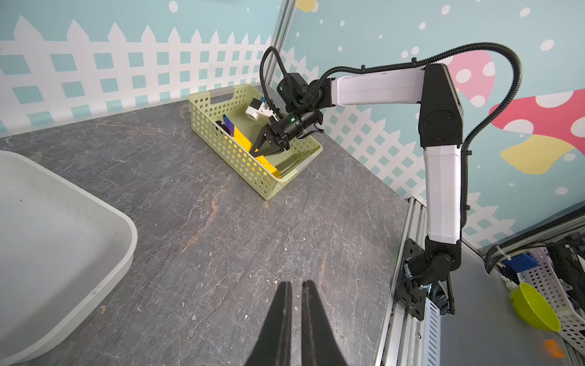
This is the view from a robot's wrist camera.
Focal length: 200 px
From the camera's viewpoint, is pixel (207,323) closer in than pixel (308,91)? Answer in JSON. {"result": true}
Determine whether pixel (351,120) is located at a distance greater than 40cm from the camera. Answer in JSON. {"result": true}
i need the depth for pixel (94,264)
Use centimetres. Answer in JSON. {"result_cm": 28.9}
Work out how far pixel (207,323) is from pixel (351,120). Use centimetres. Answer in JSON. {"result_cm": 69.6}
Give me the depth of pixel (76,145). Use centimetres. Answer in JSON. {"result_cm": 38.0}
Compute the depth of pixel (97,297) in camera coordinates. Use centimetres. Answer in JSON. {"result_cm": 24.2}
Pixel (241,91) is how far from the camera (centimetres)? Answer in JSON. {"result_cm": 59.1}
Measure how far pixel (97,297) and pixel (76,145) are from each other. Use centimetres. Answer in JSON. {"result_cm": 29.1}
